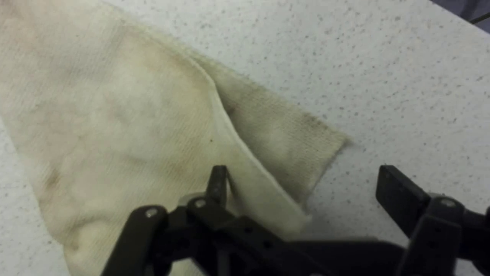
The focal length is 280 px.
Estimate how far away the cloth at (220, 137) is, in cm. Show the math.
Real size ≈ 21.7 cm
Edges: (12, 137), (345, 137)
Size in pixels = 345 − 12 = 333 px
Distance = focal length × real size ÷ size in pixels = 280 × 21.7 ÷ 333 = 18.2 cm
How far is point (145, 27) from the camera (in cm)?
17.0
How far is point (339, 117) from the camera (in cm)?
18.3
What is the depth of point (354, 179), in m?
0.19
